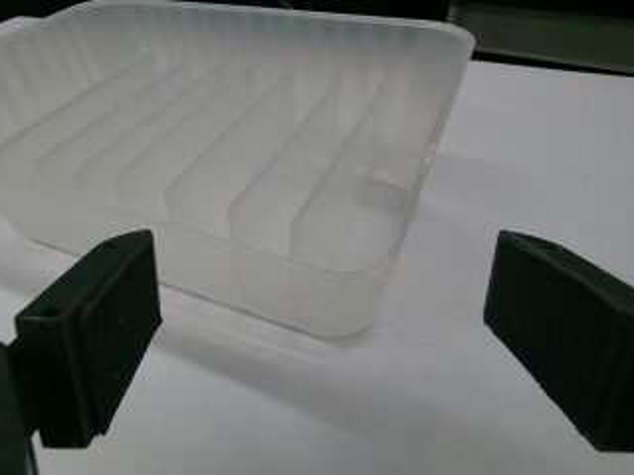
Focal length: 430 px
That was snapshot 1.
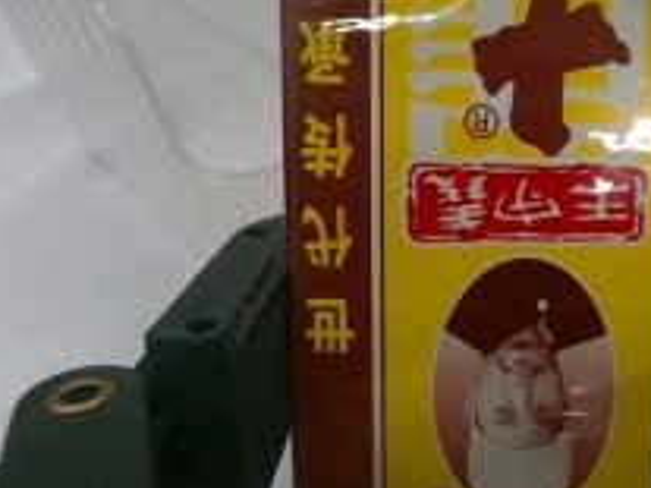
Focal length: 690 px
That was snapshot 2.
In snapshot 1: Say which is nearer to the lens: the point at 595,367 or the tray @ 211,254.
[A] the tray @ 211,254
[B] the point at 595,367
B

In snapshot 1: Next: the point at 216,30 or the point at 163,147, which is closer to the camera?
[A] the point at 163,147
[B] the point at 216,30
A

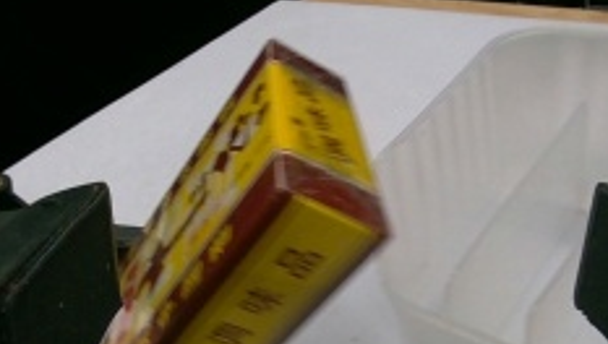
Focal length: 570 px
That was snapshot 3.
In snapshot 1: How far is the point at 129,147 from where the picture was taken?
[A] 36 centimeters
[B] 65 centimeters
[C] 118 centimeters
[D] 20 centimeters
D

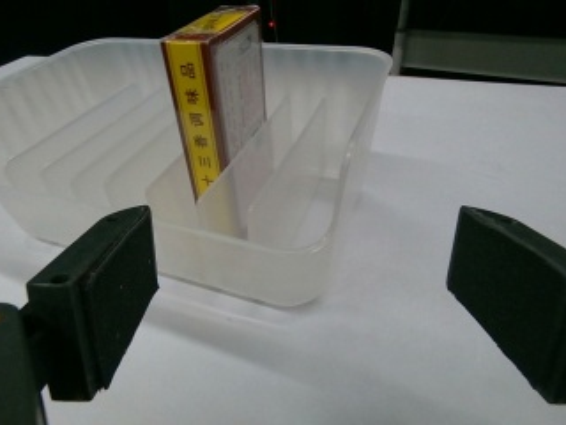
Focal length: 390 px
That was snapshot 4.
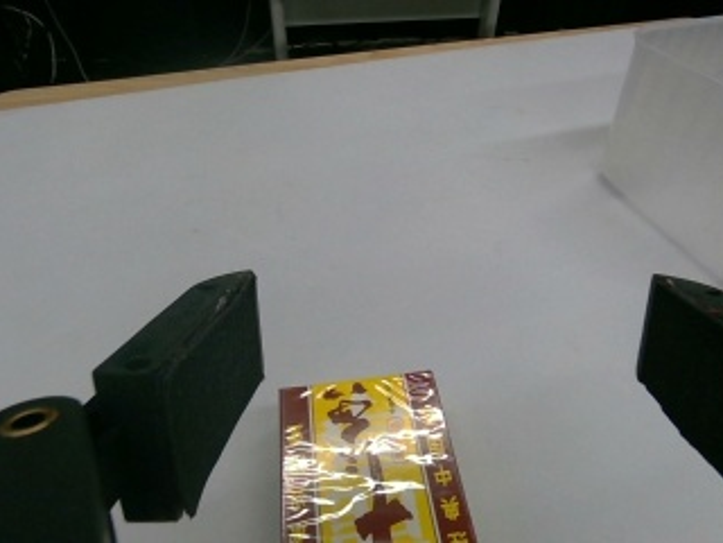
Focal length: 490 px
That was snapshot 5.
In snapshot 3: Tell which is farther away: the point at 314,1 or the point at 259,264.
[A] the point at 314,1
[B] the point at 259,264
A

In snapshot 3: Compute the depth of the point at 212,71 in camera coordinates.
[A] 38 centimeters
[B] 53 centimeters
B

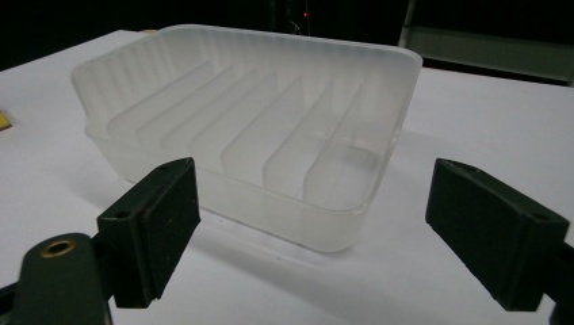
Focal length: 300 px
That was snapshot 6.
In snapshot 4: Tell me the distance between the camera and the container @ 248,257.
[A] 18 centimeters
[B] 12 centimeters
A

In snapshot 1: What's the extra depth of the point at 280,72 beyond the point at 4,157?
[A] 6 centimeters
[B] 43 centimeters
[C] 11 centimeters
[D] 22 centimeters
A

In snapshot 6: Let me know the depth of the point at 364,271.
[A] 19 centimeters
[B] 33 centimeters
A

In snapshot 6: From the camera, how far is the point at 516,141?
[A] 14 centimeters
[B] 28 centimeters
B

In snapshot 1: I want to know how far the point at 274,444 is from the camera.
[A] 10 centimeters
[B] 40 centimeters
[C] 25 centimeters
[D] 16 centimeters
D

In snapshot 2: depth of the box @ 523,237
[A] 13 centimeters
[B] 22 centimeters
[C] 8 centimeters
C

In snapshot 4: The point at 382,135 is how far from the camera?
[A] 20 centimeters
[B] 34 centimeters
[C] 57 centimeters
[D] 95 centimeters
B

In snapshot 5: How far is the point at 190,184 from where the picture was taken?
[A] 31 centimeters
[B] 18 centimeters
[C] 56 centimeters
A

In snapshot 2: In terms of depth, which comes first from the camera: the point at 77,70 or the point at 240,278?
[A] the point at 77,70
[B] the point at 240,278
B

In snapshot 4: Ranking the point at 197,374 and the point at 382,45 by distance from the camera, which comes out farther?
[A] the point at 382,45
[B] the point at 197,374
A

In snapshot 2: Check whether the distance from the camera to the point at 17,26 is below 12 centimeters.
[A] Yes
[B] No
B

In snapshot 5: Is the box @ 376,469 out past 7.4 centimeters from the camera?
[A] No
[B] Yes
B

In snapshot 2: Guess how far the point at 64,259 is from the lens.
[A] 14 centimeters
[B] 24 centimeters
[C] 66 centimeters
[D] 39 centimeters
B

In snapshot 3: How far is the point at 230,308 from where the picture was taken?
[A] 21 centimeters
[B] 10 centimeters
B

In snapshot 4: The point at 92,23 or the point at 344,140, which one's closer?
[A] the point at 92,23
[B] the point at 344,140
B

